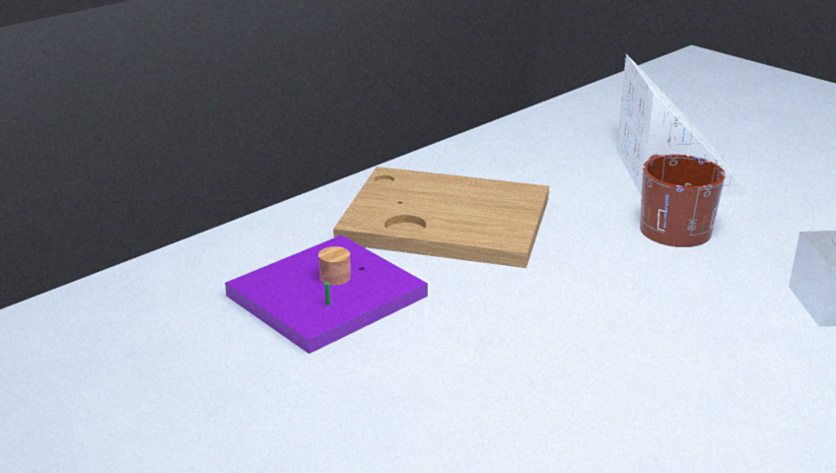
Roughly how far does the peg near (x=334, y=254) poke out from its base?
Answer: 2.6 centimeters
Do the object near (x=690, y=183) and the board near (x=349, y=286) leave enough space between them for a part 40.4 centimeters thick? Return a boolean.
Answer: False
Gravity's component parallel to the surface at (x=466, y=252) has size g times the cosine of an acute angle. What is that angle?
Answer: 0°
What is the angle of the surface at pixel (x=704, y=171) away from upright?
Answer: 3°
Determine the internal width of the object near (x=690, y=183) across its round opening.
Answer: 8.0 centimeters
